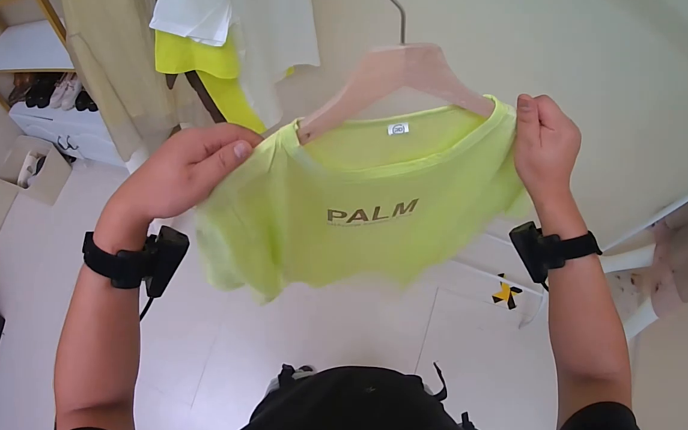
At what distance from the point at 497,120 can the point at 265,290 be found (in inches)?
13.40

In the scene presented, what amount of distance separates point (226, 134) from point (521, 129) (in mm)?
271

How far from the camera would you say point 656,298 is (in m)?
0.999

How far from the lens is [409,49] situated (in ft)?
0.846

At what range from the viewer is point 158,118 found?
1.027 metres

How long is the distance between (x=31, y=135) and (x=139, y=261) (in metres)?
1.889

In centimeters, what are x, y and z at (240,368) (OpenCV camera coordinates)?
(-39.6, 58.5, 129.6)

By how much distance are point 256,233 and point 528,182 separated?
295 millimetres

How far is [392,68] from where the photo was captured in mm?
267

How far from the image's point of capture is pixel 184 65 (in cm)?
61.9

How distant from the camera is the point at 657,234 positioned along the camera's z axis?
44.38 inches

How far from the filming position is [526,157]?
1.083ft

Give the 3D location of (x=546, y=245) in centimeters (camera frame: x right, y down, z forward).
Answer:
(21.5, 2.8, 35.1)

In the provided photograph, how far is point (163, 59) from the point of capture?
1.911 ft

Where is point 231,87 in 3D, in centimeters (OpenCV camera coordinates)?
(-24.2, -28.4, 75.3)

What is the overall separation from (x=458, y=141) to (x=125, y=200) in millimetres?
309

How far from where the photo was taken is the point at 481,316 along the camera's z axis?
143.5cm
